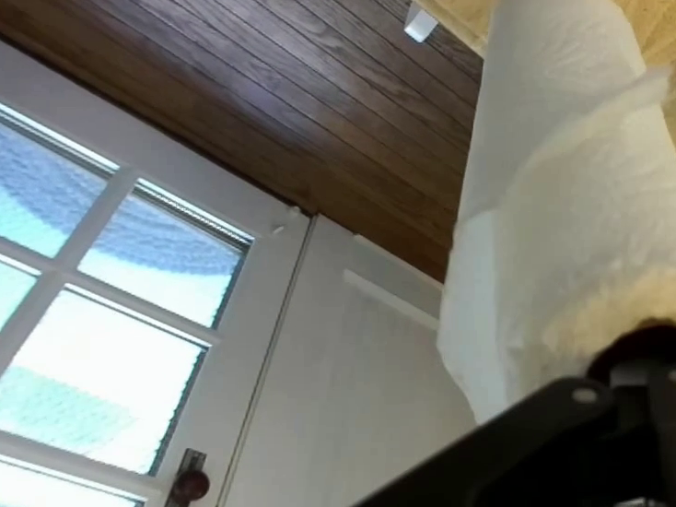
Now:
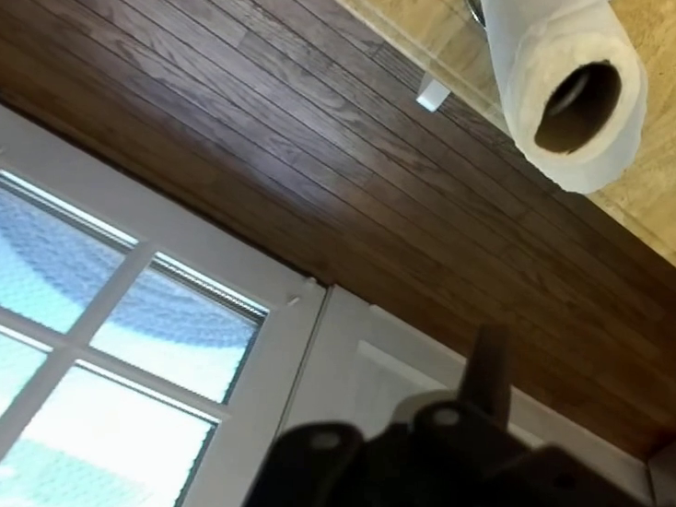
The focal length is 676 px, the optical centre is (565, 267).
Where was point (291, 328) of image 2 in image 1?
[277, 256]
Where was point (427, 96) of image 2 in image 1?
[415, 26]
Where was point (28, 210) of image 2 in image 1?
[4, 133]
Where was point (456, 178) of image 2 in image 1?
[439, 108]
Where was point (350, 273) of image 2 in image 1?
[334, 202]
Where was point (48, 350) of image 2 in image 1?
[37, 274]
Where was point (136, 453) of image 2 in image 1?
[130, 374]
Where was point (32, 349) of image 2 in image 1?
[21, 273]
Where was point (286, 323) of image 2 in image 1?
[272, 251]
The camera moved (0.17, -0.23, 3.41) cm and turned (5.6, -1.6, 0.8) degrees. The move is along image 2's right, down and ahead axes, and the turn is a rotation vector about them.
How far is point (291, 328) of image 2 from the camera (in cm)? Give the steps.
In image 1: (277, 256)
Lens distortion: small
Without the rotation = (277, 256) rotated by (-5.6, 1.6, -0.8) degrees = (298, 326)
Parallax in x = 298 − 291 = 7 px, too small to triangulate
Estimated depth ≈ 169.3 cm
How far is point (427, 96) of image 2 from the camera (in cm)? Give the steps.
In image 1: (415, 26)
Lens distortion: small
Without the rotation = (415, 26) rotated by (-5.6, 1.6, -0.8) degrees = (436, 101)
Parallax in x = 436 − 427 = 9 px, too small to triangulate
Estimated depth ≈ 68.7 cm
